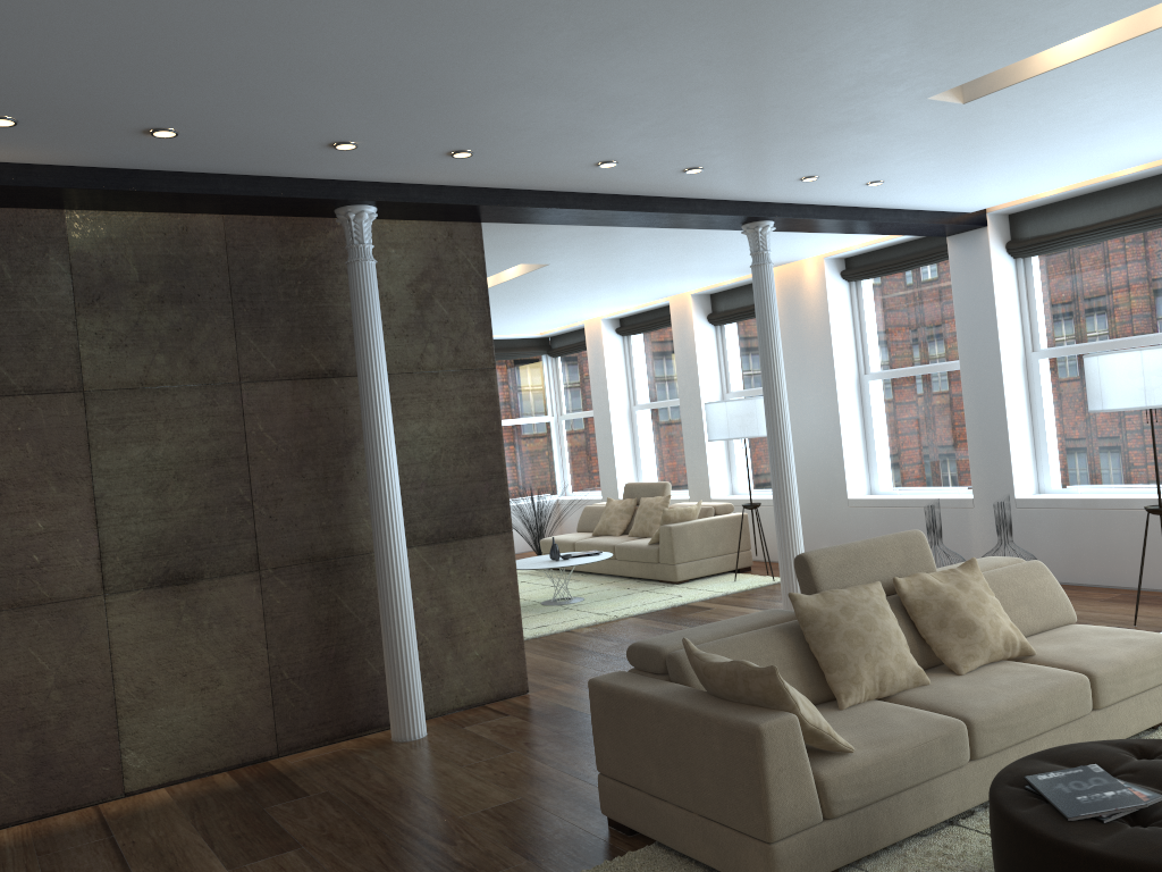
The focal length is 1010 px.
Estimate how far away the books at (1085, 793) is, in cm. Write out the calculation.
Edges: (1038, 792), (1161, 792)
Actual size ≈ 35.8 cm
Apparent size = 1161 - 1038 = 123 px
Distance from the camera = focal length × actual size / apparent size = 1010 × 35.8 / 123 = 294.0 cm
